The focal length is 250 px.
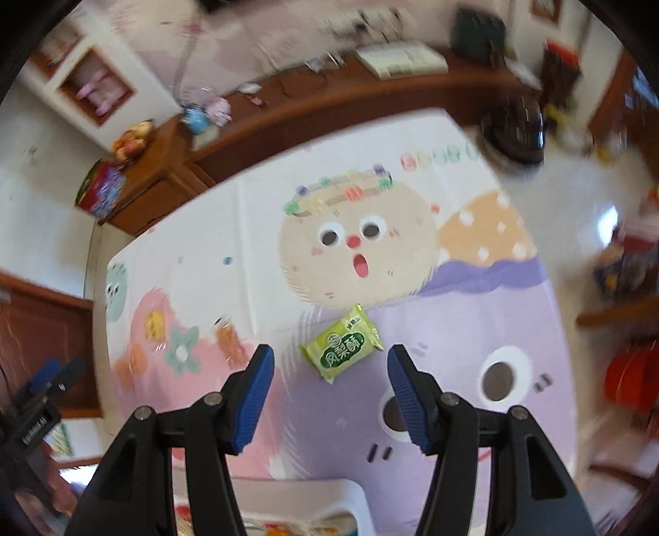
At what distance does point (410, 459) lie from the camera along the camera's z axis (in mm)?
196

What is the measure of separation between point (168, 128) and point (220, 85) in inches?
13.44

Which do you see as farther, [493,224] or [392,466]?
[493,224]

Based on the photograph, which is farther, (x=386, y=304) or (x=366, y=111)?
(x=366, y=111)

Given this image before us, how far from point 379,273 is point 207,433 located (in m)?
0.213

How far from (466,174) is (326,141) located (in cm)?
18.9

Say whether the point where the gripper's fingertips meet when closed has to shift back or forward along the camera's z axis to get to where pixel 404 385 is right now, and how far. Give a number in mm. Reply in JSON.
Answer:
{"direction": "back", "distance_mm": 42}

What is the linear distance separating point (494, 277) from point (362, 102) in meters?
0.888

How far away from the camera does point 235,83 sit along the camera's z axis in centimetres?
87.3

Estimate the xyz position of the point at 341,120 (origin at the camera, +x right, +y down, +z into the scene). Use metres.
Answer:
(0.044, -0.657, 0.861)

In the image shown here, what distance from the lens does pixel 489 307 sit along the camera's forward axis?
0.704ft

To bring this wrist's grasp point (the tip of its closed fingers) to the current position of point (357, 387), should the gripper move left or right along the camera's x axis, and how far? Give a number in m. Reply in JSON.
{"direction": "right", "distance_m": 0.025}

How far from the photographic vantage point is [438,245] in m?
0.241

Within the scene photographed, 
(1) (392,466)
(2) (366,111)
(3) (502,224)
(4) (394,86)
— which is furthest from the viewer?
(2) (366,111)

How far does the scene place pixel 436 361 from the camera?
8.50 inches

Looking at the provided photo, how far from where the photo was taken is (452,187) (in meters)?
0.252

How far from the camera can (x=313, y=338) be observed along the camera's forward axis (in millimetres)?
247

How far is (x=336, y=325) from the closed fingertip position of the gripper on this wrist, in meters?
0.100

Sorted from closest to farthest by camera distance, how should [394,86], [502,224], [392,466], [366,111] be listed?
[392,466], [502,224], [394,86], [366,111]

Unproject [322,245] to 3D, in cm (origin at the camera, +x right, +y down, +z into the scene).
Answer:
(-0.8, -4.1, 26.8)

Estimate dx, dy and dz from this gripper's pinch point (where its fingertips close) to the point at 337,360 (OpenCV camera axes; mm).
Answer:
(6, 32, 90)

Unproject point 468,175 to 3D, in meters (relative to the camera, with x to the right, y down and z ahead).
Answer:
(0.166, -0.130, 0.251)

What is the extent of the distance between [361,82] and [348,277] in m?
0.918

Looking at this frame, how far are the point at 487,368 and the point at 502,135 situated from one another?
3.706ft

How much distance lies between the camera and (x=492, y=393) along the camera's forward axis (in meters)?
0.194

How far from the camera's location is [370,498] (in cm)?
19.2

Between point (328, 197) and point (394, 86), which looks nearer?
point (328, 197)
